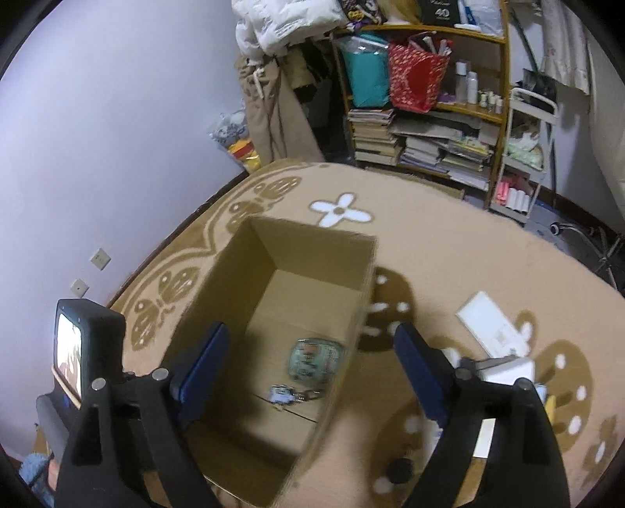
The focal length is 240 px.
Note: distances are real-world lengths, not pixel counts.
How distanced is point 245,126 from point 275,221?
3.360 feet

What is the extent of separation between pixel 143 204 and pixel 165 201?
4.78 inches

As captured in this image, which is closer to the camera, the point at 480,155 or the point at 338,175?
the point at 338,175

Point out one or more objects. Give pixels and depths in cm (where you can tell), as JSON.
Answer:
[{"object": "wall", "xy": [116, 137]}, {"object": "bookshelf", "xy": [426, 129], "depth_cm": 81.0}, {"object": "white cart", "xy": [524, 156]}, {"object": "box", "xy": [234, 274], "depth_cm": 25.3}, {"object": "case", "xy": [315, 357], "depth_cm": 23.3}]

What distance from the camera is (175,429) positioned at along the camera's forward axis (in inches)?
1.83

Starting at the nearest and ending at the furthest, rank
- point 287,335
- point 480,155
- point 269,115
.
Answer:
point 287,335
point 480,155
point 269,115

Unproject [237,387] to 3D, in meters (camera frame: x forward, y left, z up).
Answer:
(0.250, 0.088, -0.152)

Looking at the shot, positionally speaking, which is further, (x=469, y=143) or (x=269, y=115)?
(x=269, y=115)

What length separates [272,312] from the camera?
0.985 ft

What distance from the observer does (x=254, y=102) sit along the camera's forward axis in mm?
897

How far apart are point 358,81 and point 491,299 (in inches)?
34.68

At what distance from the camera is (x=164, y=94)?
2.519ft

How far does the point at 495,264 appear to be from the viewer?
27.1 cm

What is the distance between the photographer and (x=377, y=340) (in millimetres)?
257

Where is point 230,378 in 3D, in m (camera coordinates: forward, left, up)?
(0.257, 0.098, -0.145)

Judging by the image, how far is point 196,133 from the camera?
98.9cm

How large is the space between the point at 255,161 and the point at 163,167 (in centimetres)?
46.9

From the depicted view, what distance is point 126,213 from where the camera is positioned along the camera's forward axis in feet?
2.930
